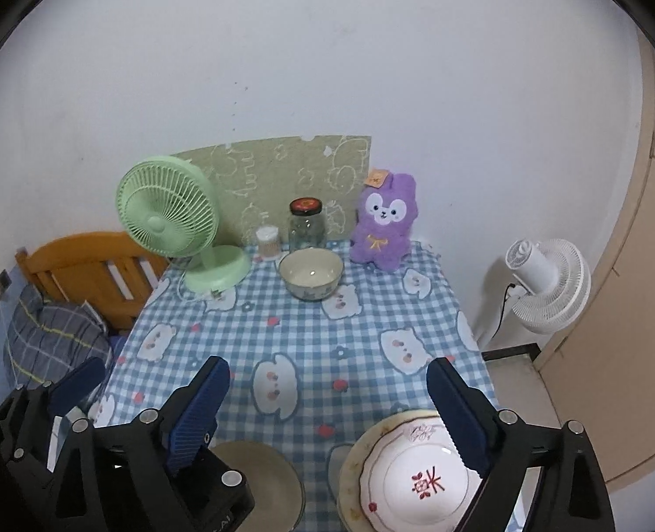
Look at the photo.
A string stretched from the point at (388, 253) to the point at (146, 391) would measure 55.7 cm.
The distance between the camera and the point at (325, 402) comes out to 36.4 cm.
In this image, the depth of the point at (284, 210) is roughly 64.8 cm.
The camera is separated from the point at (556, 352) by 93.2 cm.
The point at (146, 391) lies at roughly 35.6 cm from the camera.
